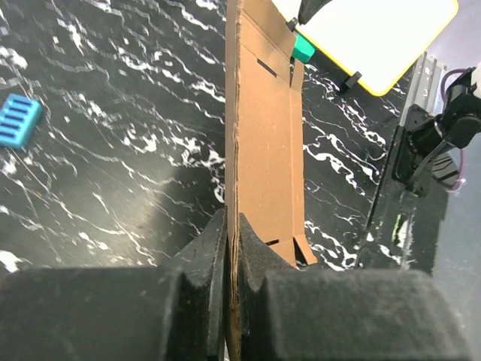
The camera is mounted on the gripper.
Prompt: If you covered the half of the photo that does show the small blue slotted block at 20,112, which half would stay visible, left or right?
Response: Right.

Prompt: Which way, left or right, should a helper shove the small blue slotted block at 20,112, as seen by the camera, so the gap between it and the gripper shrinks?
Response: Right.

